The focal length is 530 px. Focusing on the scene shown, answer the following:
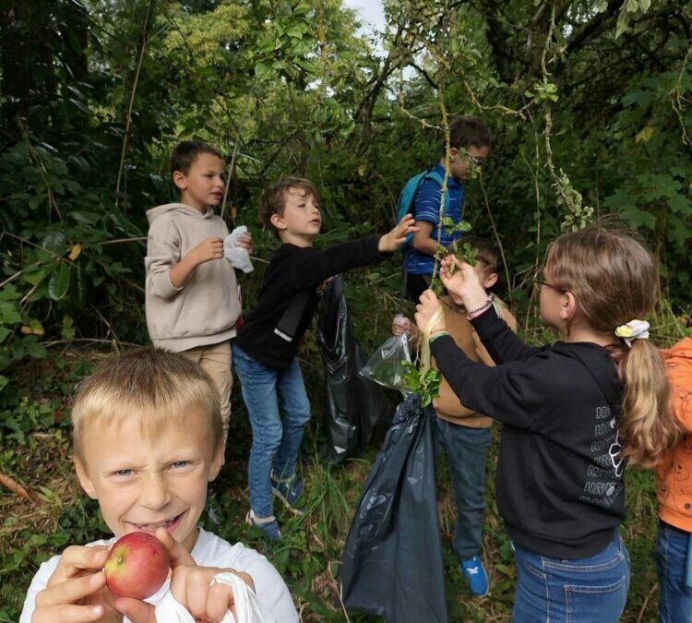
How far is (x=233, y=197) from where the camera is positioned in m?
4.08

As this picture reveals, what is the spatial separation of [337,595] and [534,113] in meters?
3.76

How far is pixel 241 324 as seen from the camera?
2.85 m

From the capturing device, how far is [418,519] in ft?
6.28

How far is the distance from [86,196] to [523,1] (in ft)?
10.9

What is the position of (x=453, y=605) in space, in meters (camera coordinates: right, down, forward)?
(0.49, 1.34, 2.42)

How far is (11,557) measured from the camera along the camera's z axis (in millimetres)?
2490

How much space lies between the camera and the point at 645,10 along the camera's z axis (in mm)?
1476

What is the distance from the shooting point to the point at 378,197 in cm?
449

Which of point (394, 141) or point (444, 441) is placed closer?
point (444, 441)

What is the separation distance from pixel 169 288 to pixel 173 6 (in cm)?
260

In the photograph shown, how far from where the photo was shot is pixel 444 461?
3.27 metres

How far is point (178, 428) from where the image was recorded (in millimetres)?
1093

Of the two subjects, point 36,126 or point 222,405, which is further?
point 36,126

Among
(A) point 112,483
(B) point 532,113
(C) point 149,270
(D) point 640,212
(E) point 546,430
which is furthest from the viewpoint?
(B) point 532,113

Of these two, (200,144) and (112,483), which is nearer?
(112,483)

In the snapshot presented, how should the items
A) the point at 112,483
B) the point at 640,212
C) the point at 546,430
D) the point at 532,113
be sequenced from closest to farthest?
the point at 112,483 → the point at 546,430 → the point at 640,212 → the point at 532,113

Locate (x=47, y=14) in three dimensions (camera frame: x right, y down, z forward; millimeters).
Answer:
(-1829, -1820, 3240)

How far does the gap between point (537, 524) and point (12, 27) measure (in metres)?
3.96

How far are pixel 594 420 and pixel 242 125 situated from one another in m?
3.48

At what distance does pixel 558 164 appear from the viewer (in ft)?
13.3

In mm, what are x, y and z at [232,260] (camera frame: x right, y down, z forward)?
(-552, -248, 2582)

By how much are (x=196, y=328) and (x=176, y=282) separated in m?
0.25
